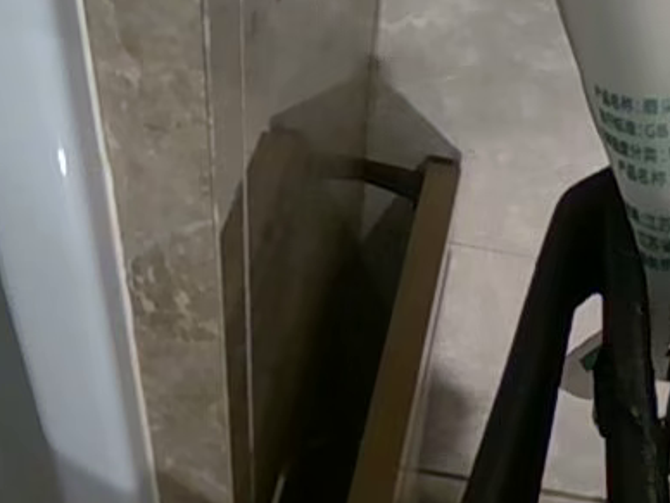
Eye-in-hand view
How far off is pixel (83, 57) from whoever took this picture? Pixel (83, 57) sits about 61.4 cm away.
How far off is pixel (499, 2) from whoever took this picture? Pixel (499, 2) sits about 126.2 cm away.
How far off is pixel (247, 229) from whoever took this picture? Pixel (247, 229) sits about 77.3 cm away.
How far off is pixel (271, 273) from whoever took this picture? Pixel (271, 273) sits about 87.5 cm away.
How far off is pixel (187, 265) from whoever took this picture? Pixel (187, 265) sits about 70.9 cm away.
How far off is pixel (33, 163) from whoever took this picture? Pixel (33, 163) sits about 64.2 cm away.
